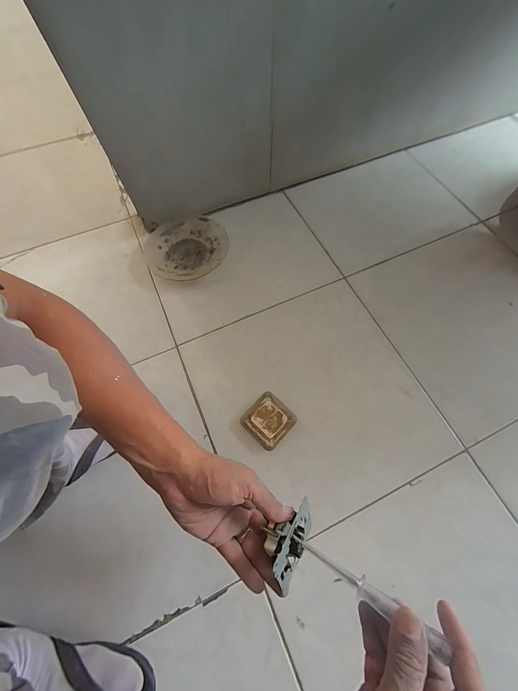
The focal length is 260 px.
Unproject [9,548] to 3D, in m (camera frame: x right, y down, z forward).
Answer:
(-0.385, 0.313, 0.396)

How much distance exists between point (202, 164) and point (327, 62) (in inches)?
12.67

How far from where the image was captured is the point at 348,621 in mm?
362

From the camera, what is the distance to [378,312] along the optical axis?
55.6 centimetres

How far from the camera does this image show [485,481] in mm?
427

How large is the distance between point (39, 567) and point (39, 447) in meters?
0.441

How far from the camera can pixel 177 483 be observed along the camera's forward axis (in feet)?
0.805

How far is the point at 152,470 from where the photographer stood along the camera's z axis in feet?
0.823

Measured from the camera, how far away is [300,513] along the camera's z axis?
0.258 metres

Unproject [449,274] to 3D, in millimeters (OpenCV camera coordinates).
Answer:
(432, -162, 583)

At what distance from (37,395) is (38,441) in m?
0.025

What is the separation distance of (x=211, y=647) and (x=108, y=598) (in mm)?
165

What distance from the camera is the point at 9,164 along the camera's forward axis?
737 millimetres

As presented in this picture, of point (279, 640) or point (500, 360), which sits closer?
point (279, 640)

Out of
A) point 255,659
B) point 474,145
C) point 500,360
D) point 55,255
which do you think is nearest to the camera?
point 255,659

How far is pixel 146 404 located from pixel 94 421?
50 millimetres

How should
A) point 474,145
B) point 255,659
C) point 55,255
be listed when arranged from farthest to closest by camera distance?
point 474,145 > point 55,255 > point 255,659

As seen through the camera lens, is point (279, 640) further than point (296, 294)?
No

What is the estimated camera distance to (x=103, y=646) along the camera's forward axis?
13.98 inches

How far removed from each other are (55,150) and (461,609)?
1.377 m

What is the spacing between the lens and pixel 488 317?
0.547m

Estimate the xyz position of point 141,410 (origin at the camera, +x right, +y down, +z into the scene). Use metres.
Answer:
(-0.118, 0.065, 0.257)
